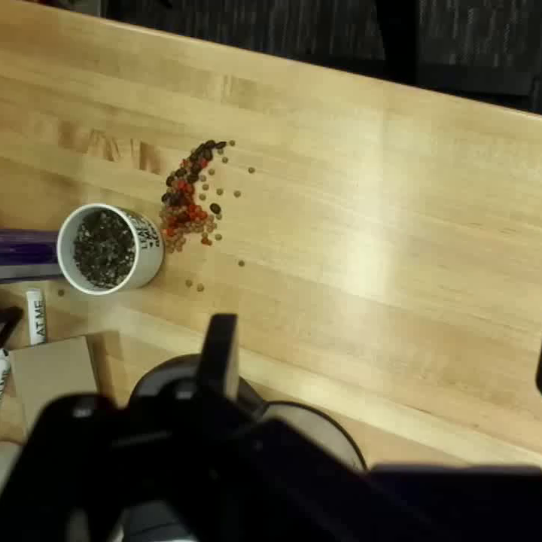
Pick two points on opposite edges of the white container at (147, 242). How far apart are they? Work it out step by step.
True size ~ 9.2 cm
Opposite edges: (57, 249), (162, 249)
Size in the image = 162 - 57 = 105 px
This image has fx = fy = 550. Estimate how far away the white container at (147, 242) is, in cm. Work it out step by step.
Depth = focal length * true size / size in the image = 550 * 9.2 / 105 = 48.2 cm
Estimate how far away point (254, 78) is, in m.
0.503
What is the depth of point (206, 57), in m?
0.513
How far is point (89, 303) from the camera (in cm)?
55.2
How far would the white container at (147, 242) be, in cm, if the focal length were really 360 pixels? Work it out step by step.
Depth = focal length * true size / size in the image = 360 * 9.2 / 105 = 31.5 cm
